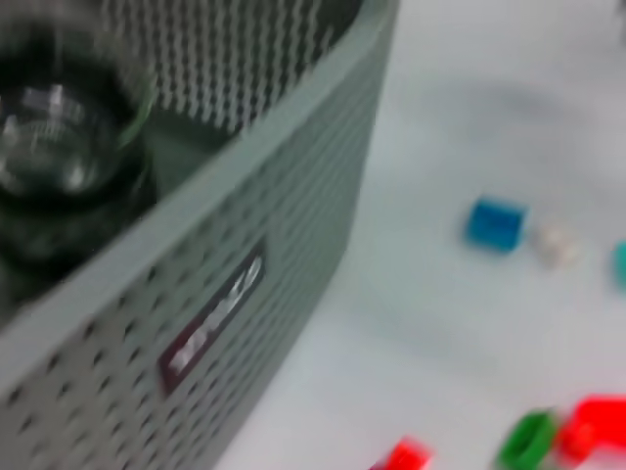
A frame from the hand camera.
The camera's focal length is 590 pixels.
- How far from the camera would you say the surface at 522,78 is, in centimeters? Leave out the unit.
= 53.8
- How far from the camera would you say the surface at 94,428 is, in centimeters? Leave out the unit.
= 15.4
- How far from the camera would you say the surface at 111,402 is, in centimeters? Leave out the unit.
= 15.7
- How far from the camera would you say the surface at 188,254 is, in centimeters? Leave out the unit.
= 16.1
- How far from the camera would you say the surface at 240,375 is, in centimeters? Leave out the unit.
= 23.3
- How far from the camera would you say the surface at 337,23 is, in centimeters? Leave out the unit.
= 31.0
